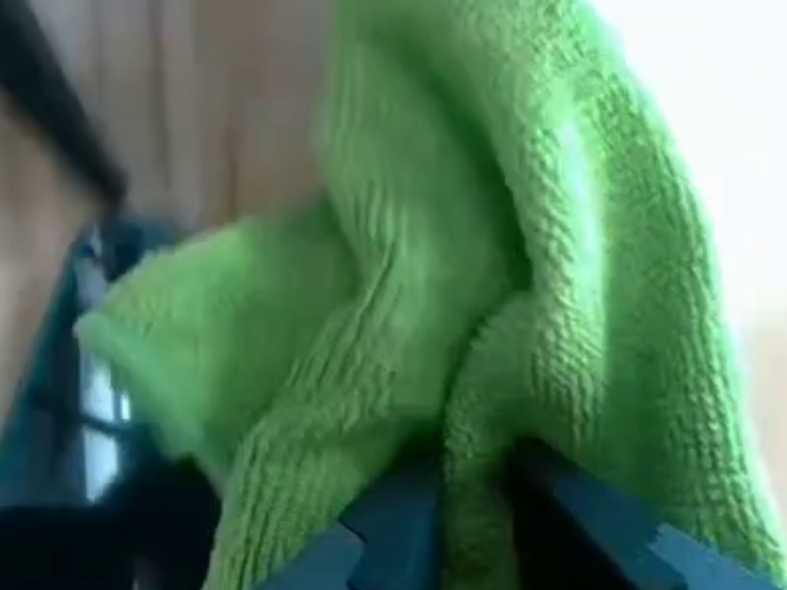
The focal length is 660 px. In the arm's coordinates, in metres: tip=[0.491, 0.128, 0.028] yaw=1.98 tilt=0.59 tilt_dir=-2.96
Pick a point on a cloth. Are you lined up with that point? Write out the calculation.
Cloth: at (476, 464)
Where the gripper would land: (493, 470)
Offset right in the picture ≈ -0.005 m
Offset up in the picture ≈ 0.000 m
Picture right, in the arm's axes = (cos(yaw), sin(yaw)) = (cos(1.98), sin(1.98)) = (-0.398, 0.917)
Picture up, in the arm's axes = (-sin(yaw), cos(yaw)) = (-0.917, -0.398)
Move = offset right · picture right + offset up · picture up = -0.005 · (-0.398, 0.917) + 0.000 · (-0.917, -0.398) = (0.002, -0.005) m
New position = tip + move = (0.491, 0.128) + (0.002, -0.005) = (0.493, 0.123) m
Distance to move = √(0.002² + (-0.005)²) = 0.005 m
Lined up (within 0.02 m)? 0.005 < 0.02, so yes
